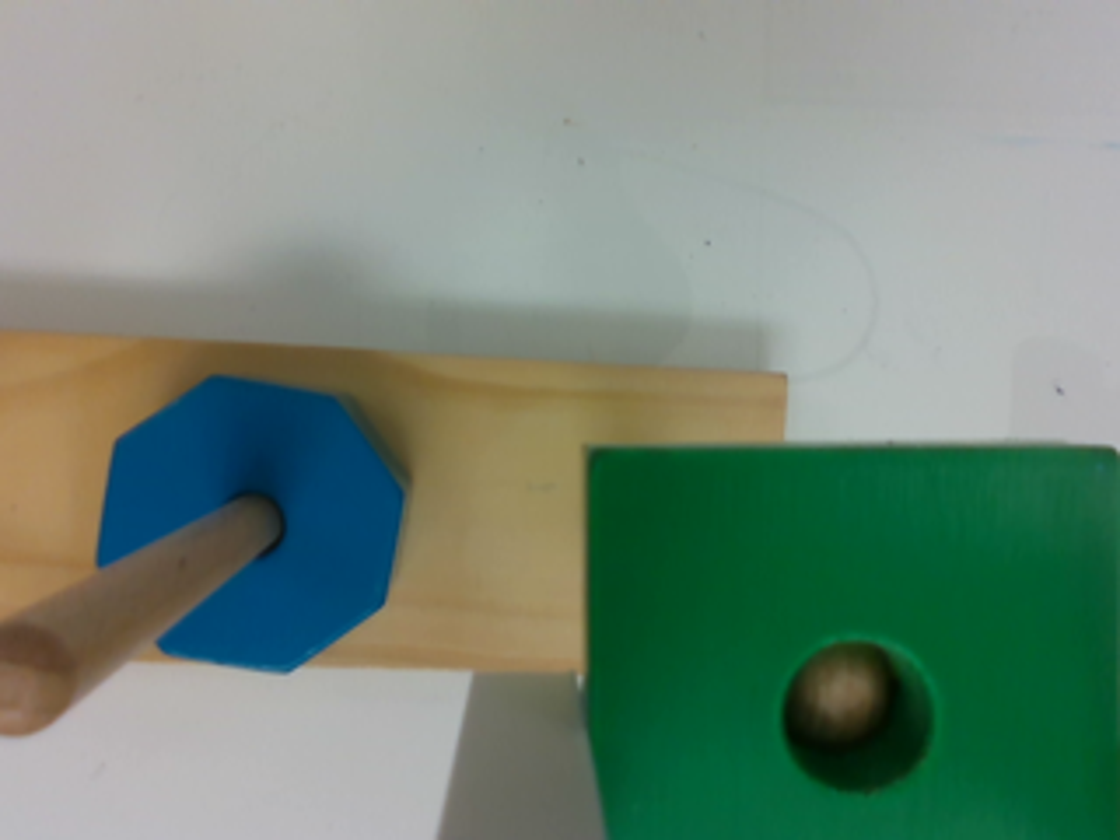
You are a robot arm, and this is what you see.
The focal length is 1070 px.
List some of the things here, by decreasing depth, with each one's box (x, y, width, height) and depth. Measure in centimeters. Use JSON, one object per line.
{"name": "wooden peg board", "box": [0, 332, 788, 340], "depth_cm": 29.2}
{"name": "blue octagonal block", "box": [98, 378, 308, 294], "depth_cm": 26.0}

